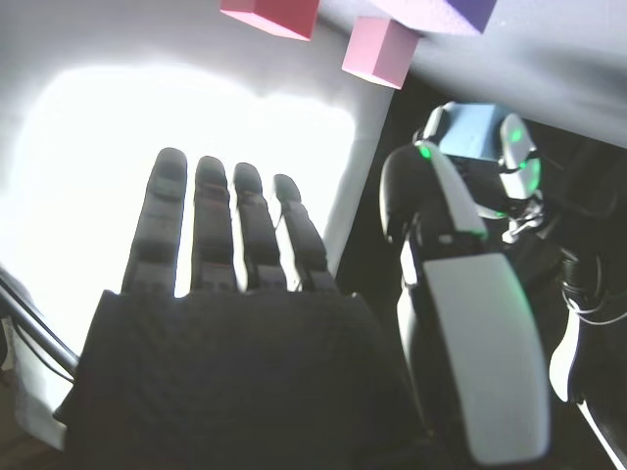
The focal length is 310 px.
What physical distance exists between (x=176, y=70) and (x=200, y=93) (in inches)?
1.85

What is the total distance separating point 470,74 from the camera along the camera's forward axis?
51.8 centimetres

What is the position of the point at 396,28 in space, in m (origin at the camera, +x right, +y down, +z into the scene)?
(0.103, -0.285, 0.385)

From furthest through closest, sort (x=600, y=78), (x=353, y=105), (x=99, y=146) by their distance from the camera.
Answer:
(x=353, y=105)
(x=99, y=146)
(x=600, y=78)

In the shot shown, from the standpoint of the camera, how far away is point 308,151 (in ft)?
2.232

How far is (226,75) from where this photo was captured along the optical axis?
499mm

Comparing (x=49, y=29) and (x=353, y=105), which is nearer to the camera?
(x=49, y=29)

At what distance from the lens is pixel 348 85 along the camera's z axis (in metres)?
0.661

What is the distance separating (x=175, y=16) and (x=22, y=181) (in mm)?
310

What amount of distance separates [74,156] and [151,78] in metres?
0.155

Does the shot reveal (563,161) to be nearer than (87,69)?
No

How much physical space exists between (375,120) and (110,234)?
0.625 meters

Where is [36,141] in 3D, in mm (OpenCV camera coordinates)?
(-367, -146, 388)

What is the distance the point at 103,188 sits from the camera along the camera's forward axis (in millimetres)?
465

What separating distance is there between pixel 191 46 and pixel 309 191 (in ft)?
1.232

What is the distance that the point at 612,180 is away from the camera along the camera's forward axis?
26.49 inches

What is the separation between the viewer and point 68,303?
51.3 centimetres

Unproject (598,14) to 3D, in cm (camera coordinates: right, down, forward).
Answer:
(19.0, -16.0, 19.1)

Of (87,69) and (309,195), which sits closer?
(87,69)

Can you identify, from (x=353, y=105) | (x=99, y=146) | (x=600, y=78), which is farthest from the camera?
(x=353, y=105)

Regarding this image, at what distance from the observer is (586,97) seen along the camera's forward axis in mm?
396

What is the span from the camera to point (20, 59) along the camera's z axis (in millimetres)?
340

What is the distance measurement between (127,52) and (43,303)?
41.1 cm
